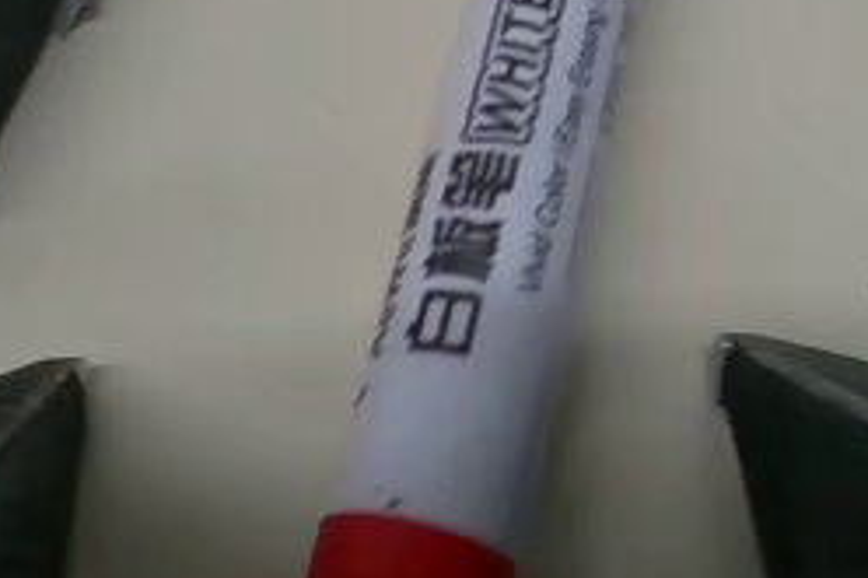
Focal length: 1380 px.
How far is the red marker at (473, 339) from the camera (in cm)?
10.1
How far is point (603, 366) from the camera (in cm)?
11.1
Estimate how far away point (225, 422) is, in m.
0.109
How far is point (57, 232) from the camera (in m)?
0.119
